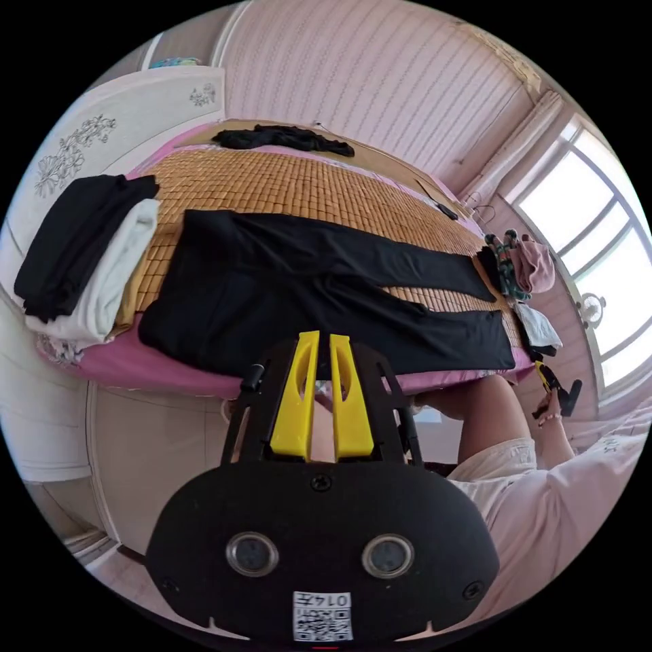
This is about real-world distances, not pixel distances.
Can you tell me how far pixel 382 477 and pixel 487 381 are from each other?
0.70 m

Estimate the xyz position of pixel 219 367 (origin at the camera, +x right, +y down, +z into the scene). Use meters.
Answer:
(-0.171, 0.054, 0.276)

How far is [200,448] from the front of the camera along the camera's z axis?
2.023 feet

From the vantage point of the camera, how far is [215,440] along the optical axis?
65.2 centimetres

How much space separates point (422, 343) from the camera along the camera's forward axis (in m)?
0.42

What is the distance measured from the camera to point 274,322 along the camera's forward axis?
32.7cm

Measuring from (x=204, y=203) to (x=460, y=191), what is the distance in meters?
2.63

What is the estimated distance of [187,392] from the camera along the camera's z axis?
276 mm

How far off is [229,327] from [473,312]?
725mm

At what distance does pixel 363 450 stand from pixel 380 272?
471 mm

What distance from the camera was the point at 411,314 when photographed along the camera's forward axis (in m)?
0.43

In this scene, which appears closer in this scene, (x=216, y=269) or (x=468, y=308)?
(x=216, y=269)

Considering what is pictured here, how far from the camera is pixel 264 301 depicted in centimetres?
33.2

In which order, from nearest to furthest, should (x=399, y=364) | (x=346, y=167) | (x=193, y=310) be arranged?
(x=193, y=310), (x=399, y=364), (x=346, y=167)

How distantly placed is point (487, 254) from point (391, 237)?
2.323 feet

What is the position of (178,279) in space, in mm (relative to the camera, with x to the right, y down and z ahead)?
(-281, -102, 292)

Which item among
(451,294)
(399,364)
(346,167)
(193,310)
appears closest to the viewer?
(193,310)

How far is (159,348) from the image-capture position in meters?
0.25

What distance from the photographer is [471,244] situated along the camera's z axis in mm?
903

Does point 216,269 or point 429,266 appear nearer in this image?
point 216,269

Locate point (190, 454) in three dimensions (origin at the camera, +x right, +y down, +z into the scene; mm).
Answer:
(-577, 510, 590)

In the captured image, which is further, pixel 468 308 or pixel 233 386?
pixel 468 308

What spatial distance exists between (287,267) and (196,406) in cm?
72.9
